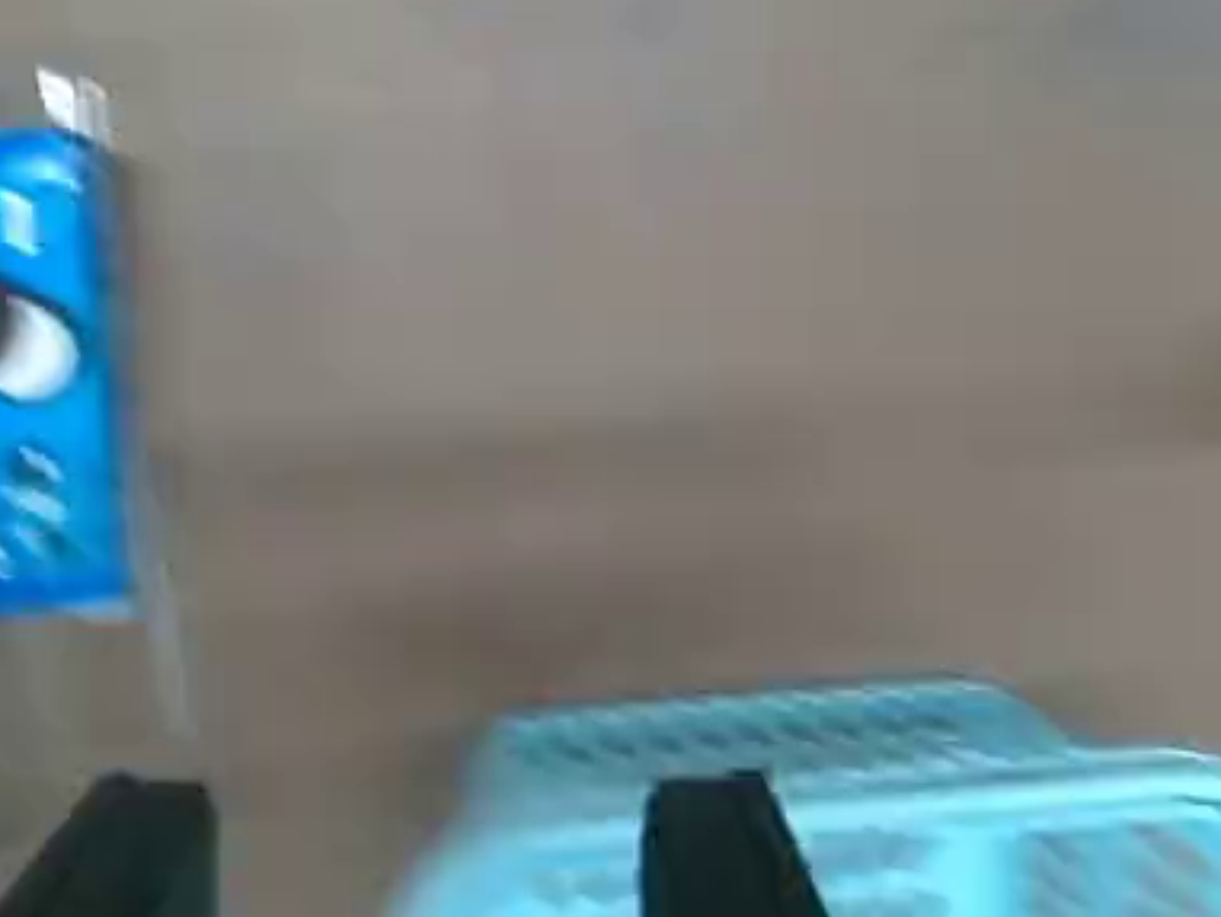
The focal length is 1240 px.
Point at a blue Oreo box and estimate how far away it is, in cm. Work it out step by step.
Location: (11, 234)
Opposite edges: (4, 131), (31, 612)
Span in pixels = sqrt((31 - 4)^2 + (612 - 131)^2) = 482 px
Real span ≈ 17.7 cm
Distance = focal length * real span / span in pixels = 1240 * 17.7 / 482 = 45.5 cm
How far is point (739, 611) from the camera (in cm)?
57.7
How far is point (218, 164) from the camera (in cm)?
52.5
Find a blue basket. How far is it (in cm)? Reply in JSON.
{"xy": [1097, 880], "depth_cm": 52.8}
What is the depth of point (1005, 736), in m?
0.51
